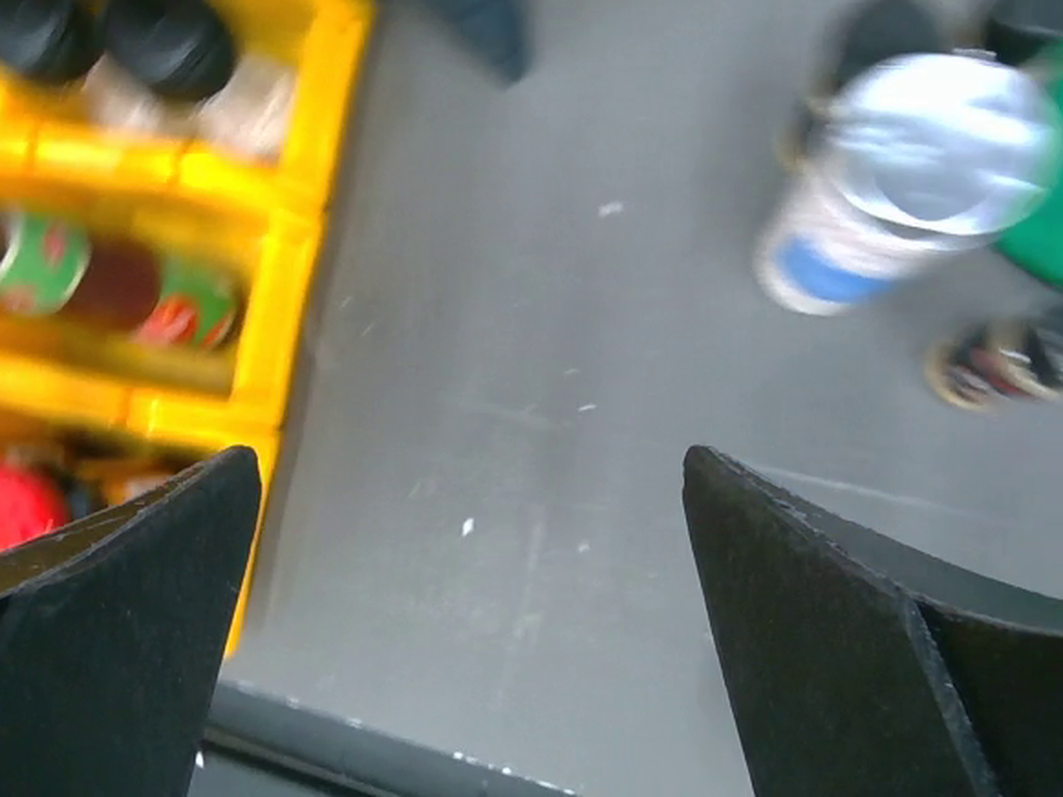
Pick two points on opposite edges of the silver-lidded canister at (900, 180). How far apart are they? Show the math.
Physical size ≈ 6.3 cm
Opposite edges: (854, 81), (937, 258)
Size in pixels = √((937 - 854)² + (258 - 81)²) = 195 px
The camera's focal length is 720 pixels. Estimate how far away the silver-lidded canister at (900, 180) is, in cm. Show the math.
Depth = focal length × physical size / size in pixels = 720 × 6.3 / 195 = 23.3 cm
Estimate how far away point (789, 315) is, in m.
0.362
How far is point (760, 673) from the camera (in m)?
0.107
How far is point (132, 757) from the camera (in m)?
0.098
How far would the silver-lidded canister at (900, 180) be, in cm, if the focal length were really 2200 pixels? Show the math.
Depth = focal length × physical size / size in pixels = 2200 × 6.3 / 195 = 71.1 cm
